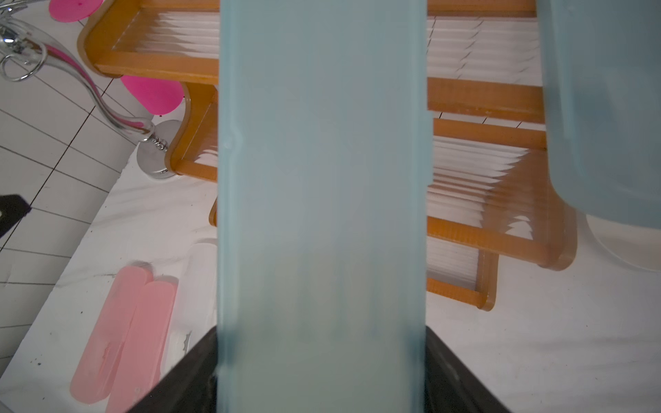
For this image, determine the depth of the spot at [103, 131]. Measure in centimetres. Around 55.3 centimetres
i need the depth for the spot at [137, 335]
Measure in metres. Around 0.418 metres
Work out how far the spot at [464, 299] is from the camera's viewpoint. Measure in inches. Around 13.5 inches
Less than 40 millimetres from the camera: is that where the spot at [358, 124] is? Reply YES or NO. NO
